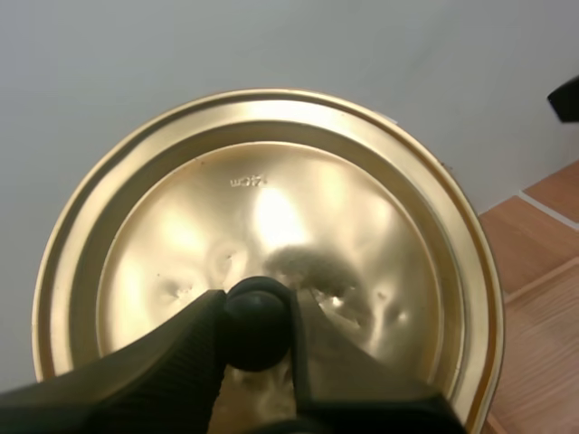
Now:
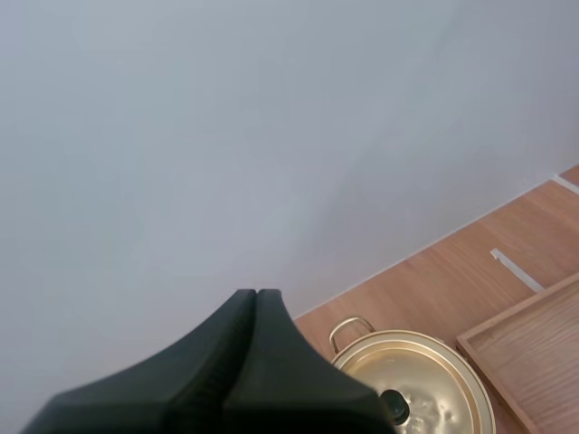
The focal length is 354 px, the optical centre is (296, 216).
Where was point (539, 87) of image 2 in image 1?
[500, 112]
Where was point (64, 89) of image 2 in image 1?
[70, 113]
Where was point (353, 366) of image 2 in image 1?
hidden
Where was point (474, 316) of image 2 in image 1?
hidden
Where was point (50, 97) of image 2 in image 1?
[57, 120]
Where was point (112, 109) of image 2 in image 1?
[113, 131]
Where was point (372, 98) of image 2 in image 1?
hidden
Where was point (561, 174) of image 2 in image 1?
[524, 190]
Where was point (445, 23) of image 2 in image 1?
[413, 57]
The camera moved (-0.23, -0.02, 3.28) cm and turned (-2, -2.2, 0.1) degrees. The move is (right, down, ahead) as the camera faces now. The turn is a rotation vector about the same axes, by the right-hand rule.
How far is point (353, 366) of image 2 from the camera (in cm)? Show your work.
In image 1: hidden, so can't triangulate
Depth: about 39.5 cm
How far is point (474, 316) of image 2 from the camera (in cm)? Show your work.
In image 1: hidden, so can't triangulate
Depth: about 45.2 cm
